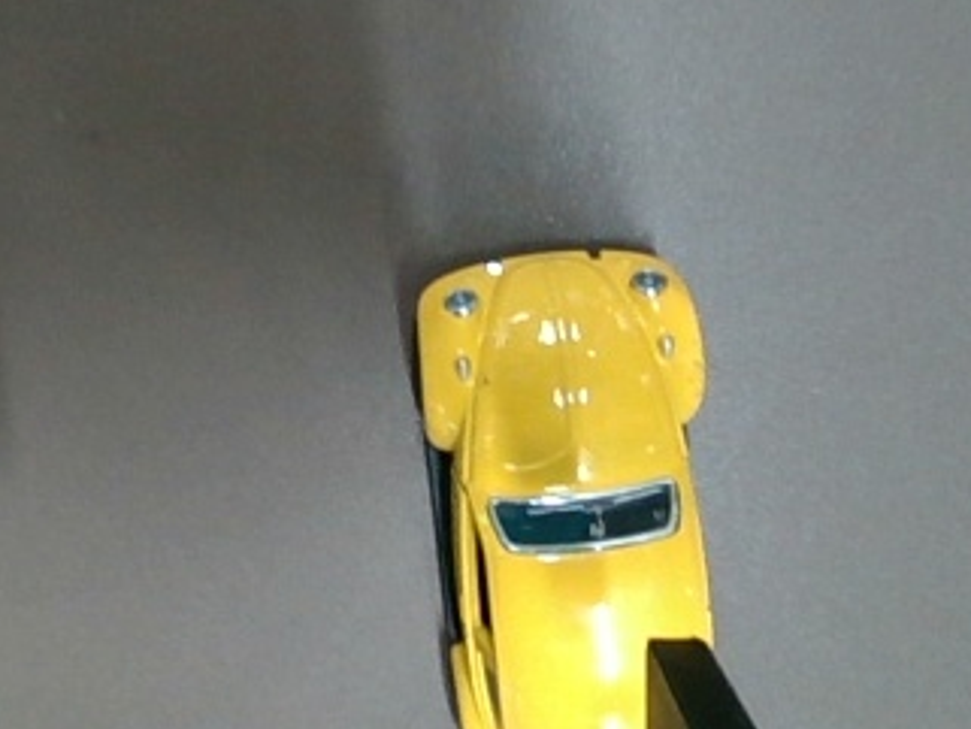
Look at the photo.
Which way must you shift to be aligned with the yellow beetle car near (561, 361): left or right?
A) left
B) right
B

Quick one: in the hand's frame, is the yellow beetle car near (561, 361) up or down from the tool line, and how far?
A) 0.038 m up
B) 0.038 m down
A

